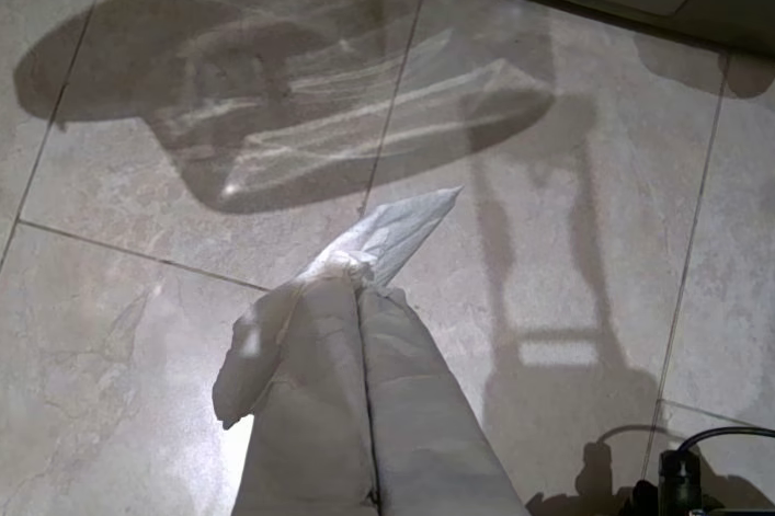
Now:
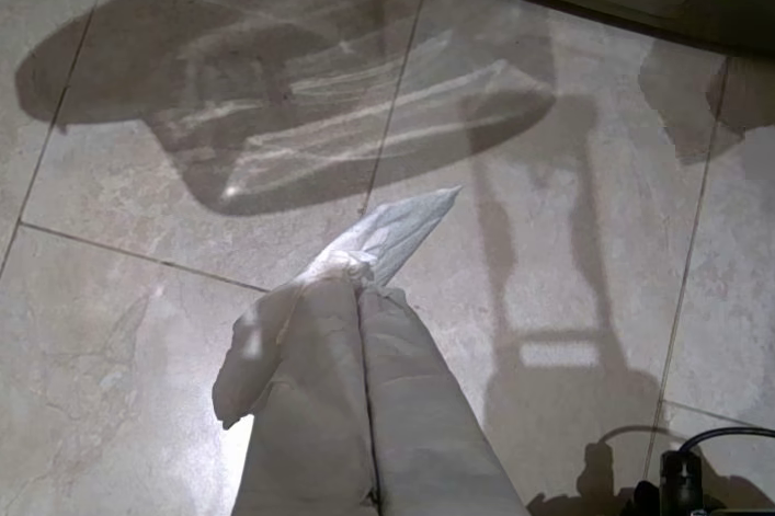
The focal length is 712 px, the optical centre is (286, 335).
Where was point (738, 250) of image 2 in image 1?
[737, 249]
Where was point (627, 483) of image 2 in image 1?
[626, 482]
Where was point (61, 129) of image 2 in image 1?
[60, 127]
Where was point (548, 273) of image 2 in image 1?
[547, 272]
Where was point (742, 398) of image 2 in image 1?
[741, 397]
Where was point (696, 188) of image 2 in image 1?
[695, 188]
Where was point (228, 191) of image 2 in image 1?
[227, 189]
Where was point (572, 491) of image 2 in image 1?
[571, 490]
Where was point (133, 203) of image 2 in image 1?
[131, 201]
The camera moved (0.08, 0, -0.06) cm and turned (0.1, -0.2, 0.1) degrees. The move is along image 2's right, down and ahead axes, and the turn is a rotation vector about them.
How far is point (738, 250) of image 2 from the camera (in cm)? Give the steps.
In image 1: (737, 249)
Lens distortion: small
With the camera's turn undone = (737, 249) rotated by (-0.1, 0.2, -0.1) degrees = (740, 249)
Disparity in x = 740 - 738 = 2 px, too small to triangulate
Depth by eye ≈ 73.9 cm
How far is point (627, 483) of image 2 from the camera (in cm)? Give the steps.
In image 1: (626, 482)
Lens distortion: small
With the camera's turn undone = (626, 482) rotated by (-0.1, 0.2, -0.1) degrees = (629, 483)
Disparity in x = 629 - 627 = 2 px, too small to triangulate
Depth by eye ≈ 70.2 cm
